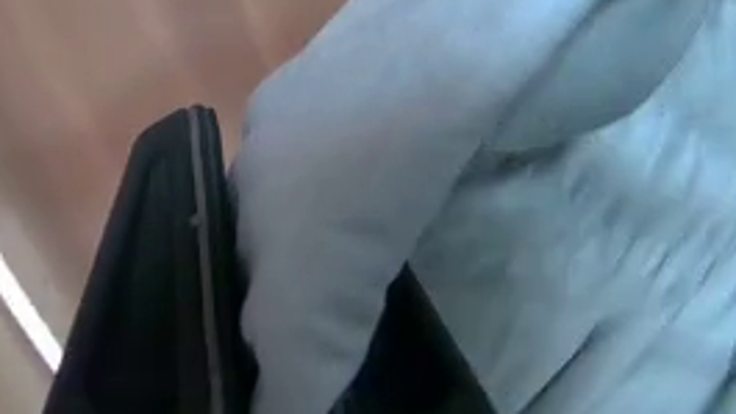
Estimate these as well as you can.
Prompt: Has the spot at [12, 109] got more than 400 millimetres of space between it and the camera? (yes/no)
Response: yes

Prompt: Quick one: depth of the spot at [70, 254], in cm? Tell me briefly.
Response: From the viewpoint of this photo, the spot at [70, 254] is 68.7 centimetres away.

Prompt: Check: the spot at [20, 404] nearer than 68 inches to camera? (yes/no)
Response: yes

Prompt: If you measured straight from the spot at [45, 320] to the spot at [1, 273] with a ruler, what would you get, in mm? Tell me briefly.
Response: The 3D distance between the spot at [45, 320] and the spot at [1, 273] comes to 65 millimetres.

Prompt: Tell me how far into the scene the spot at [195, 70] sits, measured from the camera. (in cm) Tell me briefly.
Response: The spot at [195, 70] sits 65.3 centimetres from the camera.

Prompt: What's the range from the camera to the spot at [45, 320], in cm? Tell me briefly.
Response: The spot at [45, 320] lies at roughly 70.3 centimetres from the camera.

